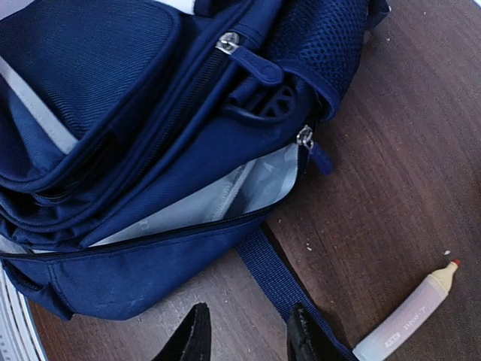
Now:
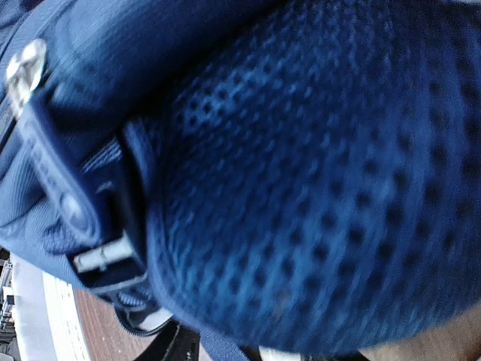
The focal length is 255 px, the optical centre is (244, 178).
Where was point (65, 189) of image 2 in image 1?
moved
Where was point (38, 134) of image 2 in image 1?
moved
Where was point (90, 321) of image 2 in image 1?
hidden
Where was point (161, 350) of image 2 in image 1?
on the gripper
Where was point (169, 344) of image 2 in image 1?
on the gripper
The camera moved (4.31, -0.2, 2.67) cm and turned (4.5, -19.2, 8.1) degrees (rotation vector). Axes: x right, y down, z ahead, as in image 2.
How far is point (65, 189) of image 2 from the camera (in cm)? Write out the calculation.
In image 1: it moved, so can't triangulate
Estimated depth ≈ 4.8 cm
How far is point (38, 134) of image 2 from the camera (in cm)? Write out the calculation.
In image 1: it moved, so can't triangulate
Estimated depth ≈ 4.3 cm
